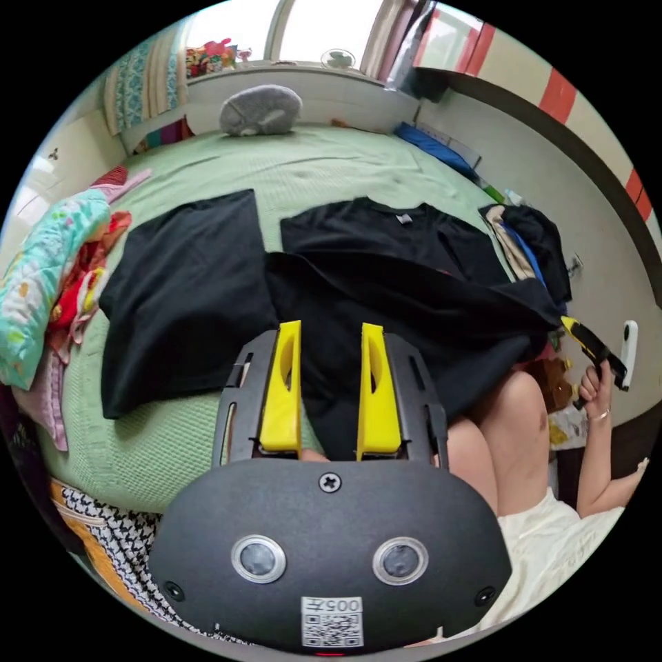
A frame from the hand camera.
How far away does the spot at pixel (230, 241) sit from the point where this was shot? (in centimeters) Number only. 27.8
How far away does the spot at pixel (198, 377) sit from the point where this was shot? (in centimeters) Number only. 21.1
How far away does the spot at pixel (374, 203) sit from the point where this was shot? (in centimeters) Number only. 41.5
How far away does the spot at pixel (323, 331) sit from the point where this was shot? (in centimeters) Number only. 27.6
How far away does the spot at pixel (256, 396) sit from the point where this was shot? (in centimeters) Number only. 7.4
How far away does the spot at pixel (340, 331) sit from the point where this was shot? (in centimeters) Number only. 27.9
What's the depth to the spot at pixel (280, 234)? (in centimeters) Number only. 31.3
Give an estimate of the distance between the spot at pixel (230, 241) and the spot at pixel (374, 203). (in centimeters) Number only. 35.1
